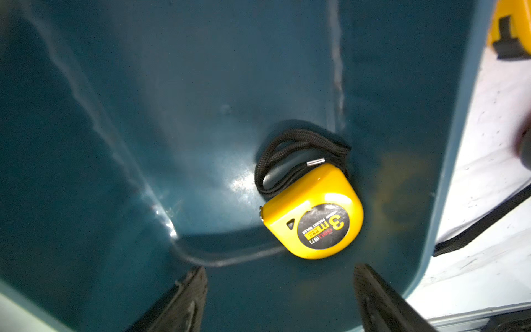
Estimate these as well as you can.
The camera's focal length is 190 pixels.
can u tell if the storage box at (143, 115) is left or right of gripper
left
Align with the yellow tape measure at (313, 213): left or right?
right
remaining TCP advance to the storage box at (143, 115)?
4.2 centimeters
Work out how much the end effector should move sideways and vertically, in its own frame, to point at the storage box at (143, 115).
7.2 centimeters to the left; 6.5 centimeters up
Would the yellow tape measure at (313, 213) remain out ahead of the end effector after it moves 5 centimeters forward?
nope
